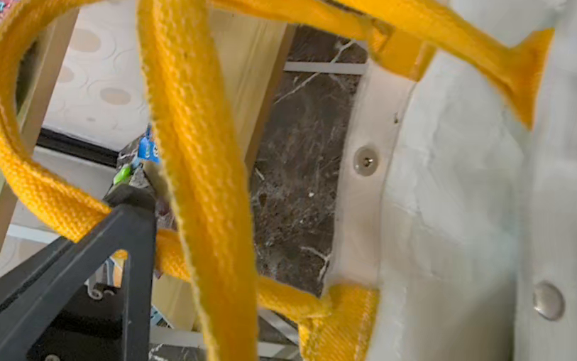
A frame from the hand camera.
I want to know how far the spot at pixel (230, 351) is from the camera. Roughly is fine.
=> Around 0.09 meters
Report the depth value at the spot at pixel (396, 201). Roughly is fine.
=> Around 0.25 meters
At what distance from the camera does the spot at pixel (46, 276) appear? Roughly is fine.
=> Around 0.16 meters
